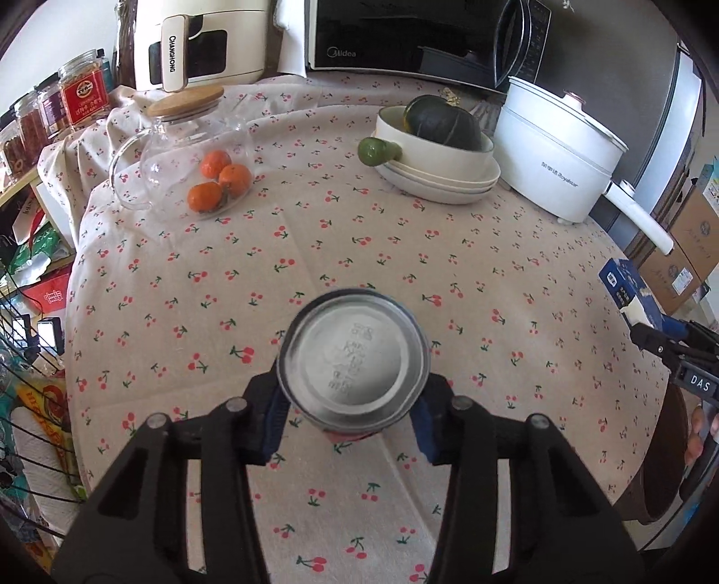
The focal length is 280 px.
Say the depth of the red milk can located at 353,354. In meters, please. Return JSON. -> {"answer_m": 0.091}
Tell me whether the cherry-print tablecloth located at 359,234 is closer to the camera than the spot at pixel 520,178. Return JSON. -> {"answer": true}
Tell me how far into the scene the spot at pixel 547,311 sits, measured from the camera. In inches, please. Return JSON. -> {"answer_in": 8.5}
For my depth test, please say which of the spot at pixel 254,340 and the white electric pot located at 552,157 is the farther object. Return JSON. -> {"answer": "white electric pot located at 552,157"}
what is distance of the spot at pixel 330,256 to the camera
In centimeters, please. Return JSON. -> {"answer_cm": 24.0}
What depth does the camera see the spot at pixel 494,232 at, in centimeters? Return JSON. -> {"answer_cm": 28.5}
